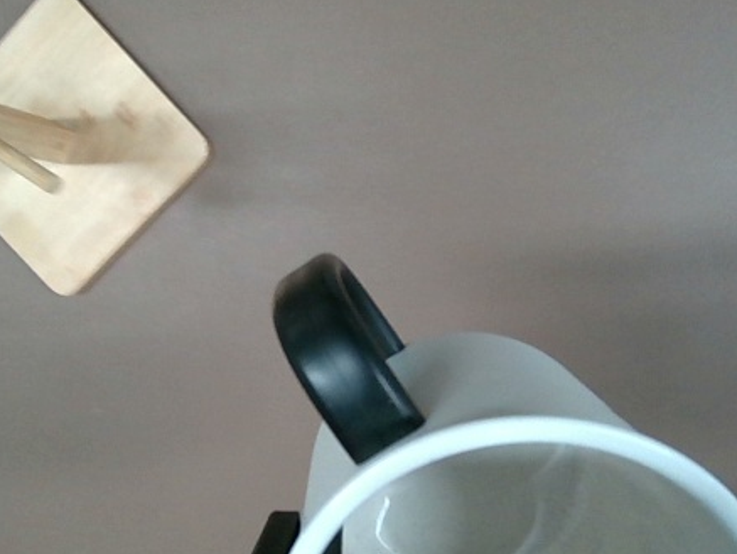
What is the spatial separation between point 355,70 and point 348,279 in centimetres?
34.7

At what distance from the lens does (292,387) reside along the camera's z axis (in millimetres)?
482

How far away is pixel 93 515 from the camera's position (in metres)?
0.495

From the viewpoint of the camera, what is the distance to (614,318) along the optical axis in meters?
0.469

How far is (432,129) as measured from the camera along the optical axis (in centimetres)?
46.5

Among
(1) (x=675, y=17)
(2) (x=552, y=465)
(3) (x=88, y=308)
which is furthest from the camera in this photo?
(3) (x=88, y=308)

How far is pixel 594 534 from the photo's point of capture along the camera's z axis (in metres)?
0.178

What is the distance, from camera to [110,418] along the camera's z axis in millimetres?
489

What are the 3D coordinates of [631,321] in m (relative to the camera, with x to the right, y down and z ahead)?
(0.186, 0.032, 0.469)

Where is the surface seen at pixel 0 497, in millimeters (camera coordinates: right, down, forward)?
(-294, 176, 497)

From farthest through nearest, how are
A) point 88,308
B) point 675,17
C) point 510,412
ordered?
point 88,308, point 675,17, point 510,412

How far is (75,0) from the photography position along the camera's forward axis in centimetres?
46.1

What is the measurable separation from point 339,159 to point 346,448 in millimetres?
365

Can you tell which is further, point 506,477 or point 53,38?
point 53,38

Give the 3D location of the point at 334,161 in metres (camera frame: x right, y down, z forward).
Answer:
(-0.024, -0.081, 0.469)

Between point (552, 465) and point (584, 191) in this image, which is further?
point (584, 191)

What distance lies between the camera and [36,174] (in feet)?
1.119

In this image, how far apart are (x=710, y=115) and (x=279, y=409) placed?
36.4cm

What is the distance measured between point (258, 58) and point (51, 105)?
15.2 centimetres

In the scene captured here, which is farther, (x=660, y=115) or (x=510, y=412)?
(x=660, y=115)

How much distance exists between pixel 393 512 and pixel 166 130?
0.352 m

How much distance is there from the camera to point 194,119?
1.544ft

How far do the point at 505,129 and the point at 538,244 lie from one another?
83 millimetres
